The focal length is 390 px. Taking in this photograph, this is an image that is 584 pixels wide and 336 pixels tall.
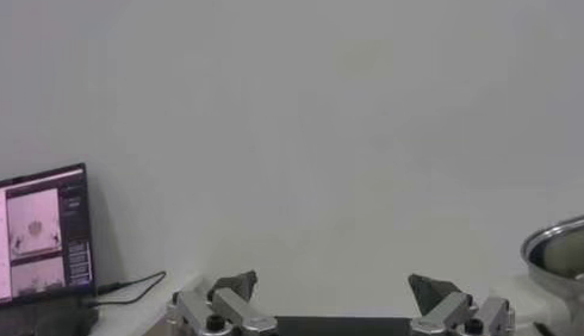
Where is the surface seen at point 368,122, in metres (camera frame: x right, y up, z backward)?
(0.138, 0.081, -0.696)

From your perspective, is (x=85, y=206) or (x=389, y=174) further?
(x=85, y=206)

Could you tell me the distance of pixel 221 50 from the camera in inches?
29.46

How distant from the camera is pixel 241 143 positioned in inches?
29.37

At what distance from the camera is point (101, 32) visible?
79.5 cm

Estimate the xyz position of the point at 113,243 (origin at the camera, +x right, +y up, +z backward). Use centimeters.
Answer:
(-35.7, -15.3, -80.6)

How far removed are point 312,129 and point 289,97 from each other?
0.073 meters

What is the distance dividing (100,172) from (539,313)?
77.9 cm

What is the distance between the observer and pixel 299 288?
2.395ft

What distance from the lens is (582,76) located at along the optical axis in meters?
0.617

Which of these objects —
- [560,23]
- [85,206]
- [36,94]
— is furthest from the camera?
[36,94]

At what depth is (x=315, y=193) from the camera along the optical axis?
2.362 feet

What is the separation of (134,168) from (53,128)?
19.4 centimetres

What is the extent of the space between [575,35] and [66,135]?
0.955m

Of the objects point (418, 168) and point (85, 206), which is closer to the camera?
point (418, 168)

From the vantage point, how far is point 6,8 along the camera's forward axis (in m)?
0.832

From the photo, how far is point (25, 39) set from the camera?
82.8 cm

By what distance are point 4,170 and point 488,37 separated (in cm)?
98.0

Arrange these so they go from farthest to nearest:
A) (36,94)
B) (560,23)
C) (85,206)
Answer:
(36,94) > (85,206) > (560,23)

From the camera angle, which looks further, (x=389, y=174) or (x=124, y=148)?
(x=124, y=148)

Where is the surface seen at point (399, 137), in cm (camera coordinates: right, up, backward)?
(19.1, 5.3, -68.6)

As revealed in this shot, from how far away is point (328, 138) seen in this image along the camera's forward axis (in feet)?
2.336

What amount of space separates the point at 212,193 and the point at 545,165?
0.596m
